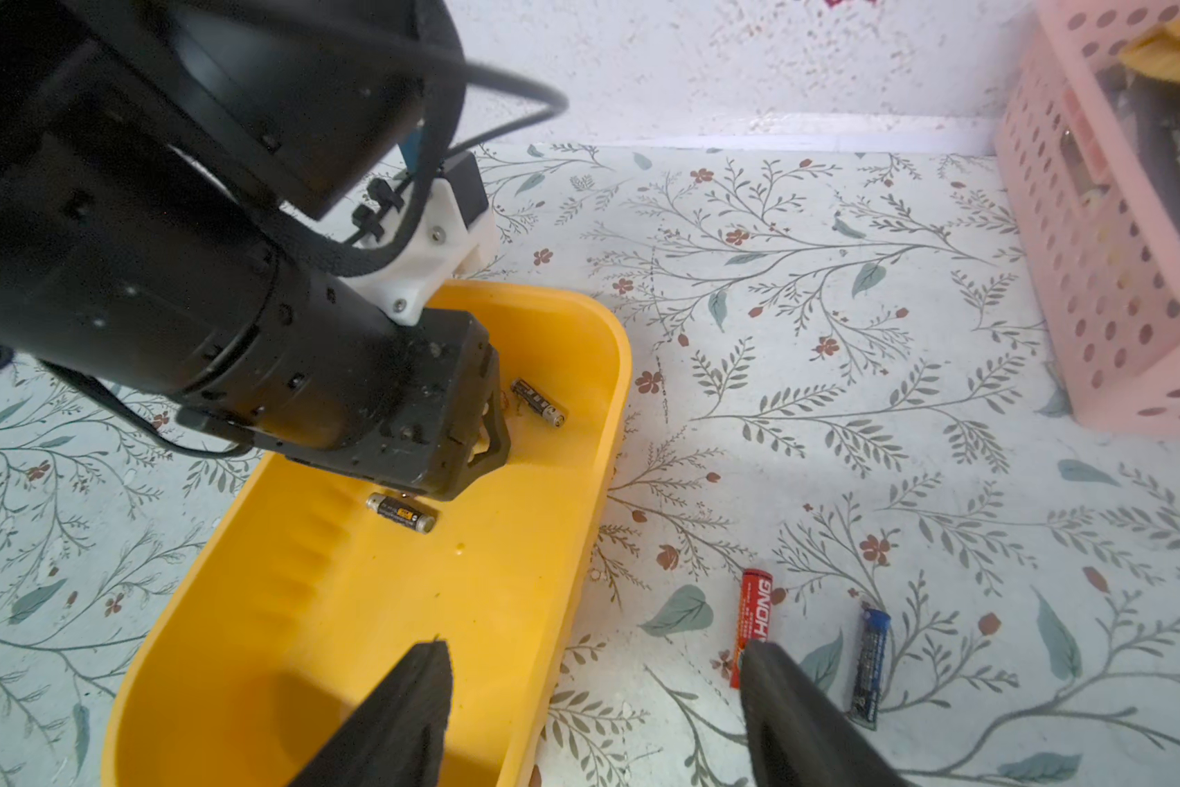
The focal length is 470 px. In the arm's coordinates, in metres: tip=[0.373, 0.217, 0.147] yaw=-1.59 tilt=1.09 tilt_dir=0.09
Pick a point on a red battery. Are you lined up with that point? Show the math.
Red battery: at (754, 601)
Going straight down, the gripper lands at: (653, 718)
Gap right in the image ≈ 0.049 m
Gap up in the image ≈ 0.040 m
Image right, in the arm's axes = (cos(yaw), sin(yaw)) = (cos(-1.59), sin(-1.59)) = (-0.019, -1.000)
Image up, in the arm's axes = (-sin(yaw), cos(yaw)) = (1.000, -0.019)
Move = gap right × image right + gap up × image up = 0.049 × (-0.019, -1.000) + 0.040 × (1.000, -0.019) = (0.039, -0.050) m
Goal = tip + move = (0.373, 0.217) + (0.039, -0.050) = (0.412, 0.167) m
Distance to move = √(0.039² + (-0.050)²) = 0.063 m
Lined up (within 0.02 m)? 0.063 ≥ 0.02, so no
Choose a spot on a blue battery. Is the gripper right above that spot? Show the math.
Blue battery: at (865, 702)
Going straight down, the gripper lands at: (653, 718)
Gap right in the image ≈ 0.086 m
Gap up in the image ≈ 0.005 m
Image right, in the arm's axes = (cos(yaw), sin(yaw)) = (cos(-1.59), sin(-1.59)) = (-0.019, -1.000)
Image up, in the arm's axes = (-sin(yaw), cos(yaw)) = (1.000, -0.019)
Move = gap right × image right + gap up × image up = 0.086 × (-0.019, -1.000) + 0.005 × (1.000, -0.019) = (0.003, -0.086) m
Goal = tip + move = (0.373, 0.217) + (0.003, -0.086) = (0.376, 0.131) m
Distance to move = √(0.003² + (-0.086)²) = 0.086 m
Lined up (within 0.02 m)? 0.086 ≥ 0.02, so no
